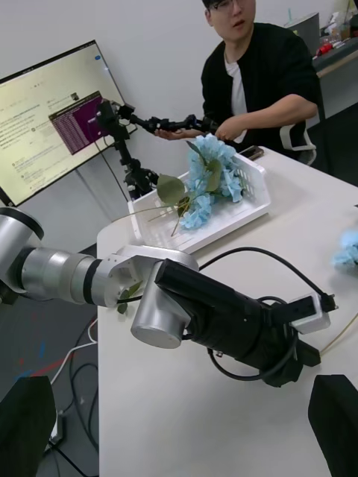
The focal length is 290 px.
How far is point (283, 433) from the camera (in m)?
0.394
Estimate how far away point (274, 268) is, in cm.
62.6
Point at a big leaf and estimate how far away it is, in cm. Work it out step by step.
Position in the image: (168, 189)
Edge pixels: (156, 187), (184, 193)
Size in pixels = √((184 - 156)² + (193 - 187)²) = 29 px
Physical size ≈ 9.0 cm
Depth = focal length · physical size / size in pixels = 290 · 9.0 / 29 = 90.0 cm
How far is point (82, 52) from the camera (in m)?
1.942
